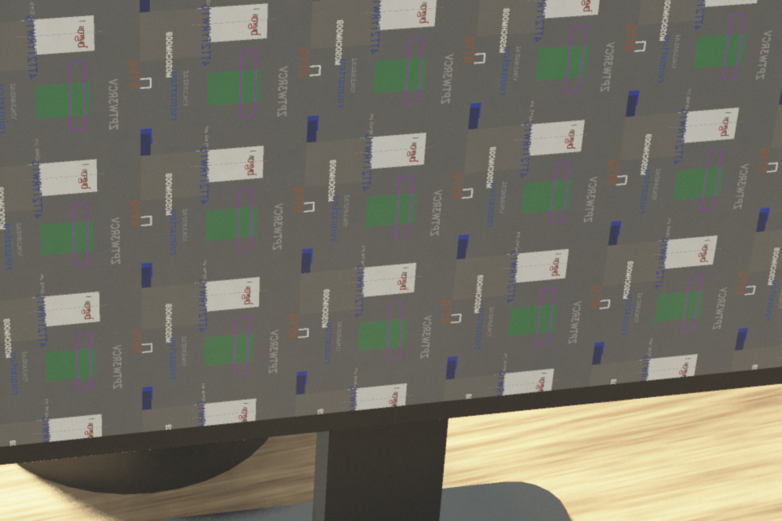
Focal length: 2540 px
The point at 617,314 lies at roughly 111.3 centimeters from the camera.
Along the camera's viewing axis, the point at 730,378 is 115.3 centimeters out.
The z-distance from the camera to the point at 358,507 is 116.6 centimeters.
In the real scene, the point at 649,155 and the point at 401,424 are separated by 17.5 centimeters, point to point.
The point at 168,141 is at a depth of 100.5 centimeters.
